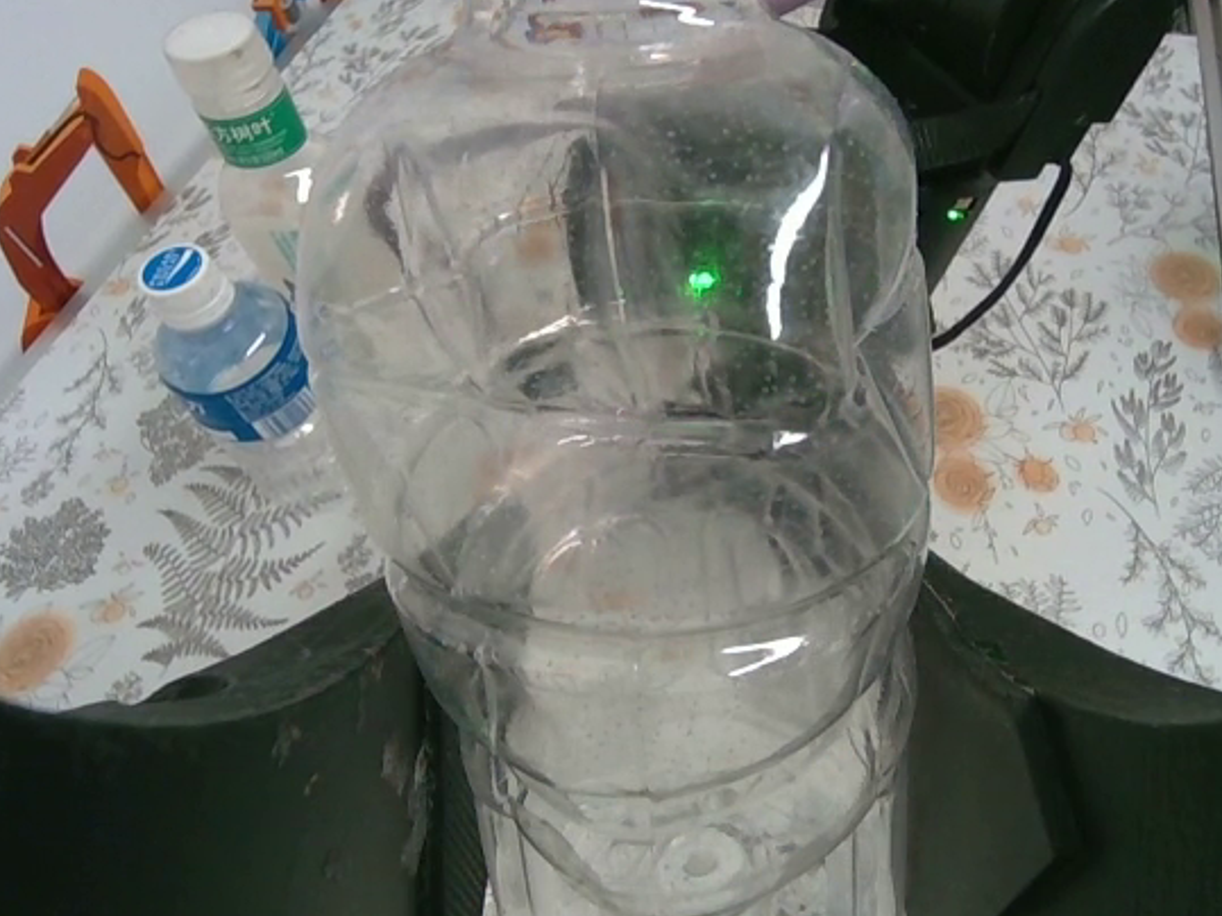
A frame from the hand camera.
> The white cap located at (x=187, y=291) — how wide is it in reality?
Close to 3.0 cm.
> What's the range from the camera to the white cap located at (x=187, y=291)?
That's 36.0 cm.
